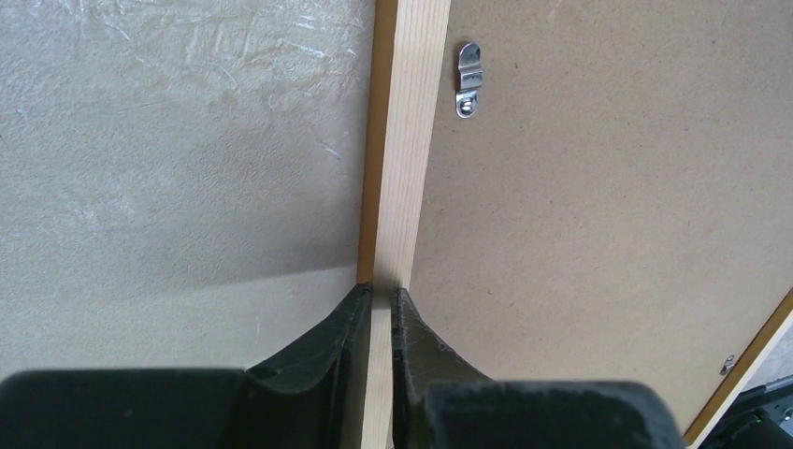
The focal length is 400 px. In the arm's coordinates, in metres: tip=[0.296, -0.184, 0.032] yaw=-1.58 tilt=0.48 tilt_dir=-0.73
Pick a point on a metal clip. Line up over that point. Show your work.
Metal clip: at (471, 72)
Spot straight below the gripper: (367, 266)
Error right in the picture ≈ 0.031 m
Error up in the picture ≈ 0.075 m
Picture right, in the arm's axes = (cos(yaw), sin(yaw)) = (cos(-1.58), sin(-1.58)) = (-0.009, -1.000)
Picture up, in the arm's axes = (-sin(yaw), cos(yaw)) = (1.000, -0.009)
Move = error right × picture right + error up × picture up = 0.031 × (-0.009, -1.000) + 0.075 × (1.000, -0.009) = (0.075, -0.032) m
Target = tip + move = (0.296, -0.184) + (0.075, -0.032) = (0.371, -0.216) m
Distance to move = √(0.075² + (-0.032)²) = 0.082 m
Lined up to begin with (within 0.02 m)? 0.082 ≥ 0.02, so no
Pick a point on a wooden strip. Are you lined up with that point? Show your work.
Wooden strip: at (719, 399)
Spot straight below the gripper: (367, 266)
Error right in the picture ≈ 0.306 m
Error up in the picture ≈ -0.198 m
Picture right, in the arm's axes = (cos(yaw), sin(yaw)) = (cos(-1.58), sin(-1.58)) = (-0.009, -1.000)
Picture up, in the arm's axes = (-sin(yaw), cos(yaw)) = (1.000, -0.009)
Move = error right × picture right + error up × picture up = 0.306 × (-0.009, -1.000) + (-0.198) × (1.000, -0.009) = (-0.201, -0.304) m
Target = tip + move = (0.296, -0.184) + (-0.201, -0.304) = (0.095, -0.488) m
Distance to move = √((-0.201)² + (-0.304)²) = 0.364 m
Lined up (within 0.02 m)? 0.364 ≥ 0.02, so no
